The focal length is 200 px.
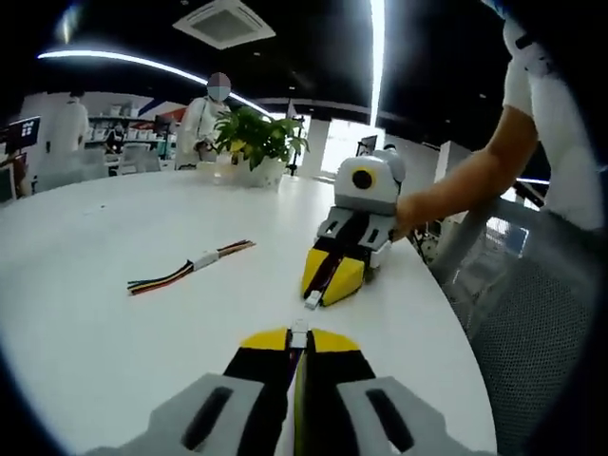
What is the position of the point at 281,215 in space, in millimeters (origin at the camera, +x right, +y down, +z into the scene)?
(-41, -45, 414)

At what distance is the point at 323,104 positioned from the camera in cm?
445.9

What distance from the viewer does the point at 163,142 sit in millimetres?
3168

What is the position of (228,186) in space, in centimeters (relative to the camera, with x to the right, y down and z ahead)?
(-25.2, -17.3, 64.7)

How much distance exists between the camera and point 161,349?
8.2cm

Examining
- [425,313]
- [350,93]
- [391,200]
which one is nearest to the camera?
[425,313]

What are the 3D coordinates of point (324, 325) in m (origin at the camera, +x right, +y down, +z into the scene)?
(0.017, 0.065, 0.137)

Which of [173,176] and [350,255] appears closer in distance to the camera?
[350,255]

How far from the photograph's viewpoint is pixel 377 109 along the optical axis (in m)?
3.723

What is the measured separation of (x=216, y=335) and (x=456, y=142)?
5.701 metres

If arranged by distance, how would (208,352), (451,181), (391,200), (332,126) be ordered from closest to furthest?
(208,352) → (391,200) → (451,181) → (332,126)

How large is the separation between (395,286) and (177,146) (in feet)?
5.367

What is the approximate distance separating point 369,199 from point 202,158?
1398 millimetres

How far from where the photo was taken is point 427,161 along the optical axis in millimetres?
4529

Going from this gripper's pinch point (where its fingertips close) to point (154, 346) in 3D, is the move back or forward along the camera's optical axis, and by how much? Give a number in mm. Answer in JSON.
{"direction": "back", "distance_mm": 43}

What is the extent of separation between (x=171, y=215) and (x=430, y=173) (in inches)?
236.66

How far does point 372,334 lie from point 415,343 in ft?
0.129

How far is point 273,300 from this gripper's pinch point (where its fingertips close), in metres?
0.037

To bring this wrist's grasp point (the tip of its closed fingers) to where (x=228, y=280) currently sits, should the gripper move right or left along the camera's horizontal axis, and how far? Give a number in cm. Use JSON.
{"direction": "left", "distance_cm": 6.2}

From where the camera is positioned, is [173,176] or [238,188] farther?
[173,176]

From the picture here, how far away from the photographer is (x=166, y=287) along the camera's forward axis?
133 mm

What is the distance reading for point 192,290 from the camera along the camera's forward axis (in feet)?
0.463

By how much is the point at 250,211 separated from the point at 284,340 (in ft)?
1.095

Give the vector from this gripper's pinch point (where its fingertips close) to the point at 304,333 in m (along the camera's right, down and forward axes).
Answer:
(0.005, 0.012, -0.005)

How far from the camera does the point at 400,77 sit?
2.306 m

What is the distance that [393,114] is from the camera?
150.91 inches
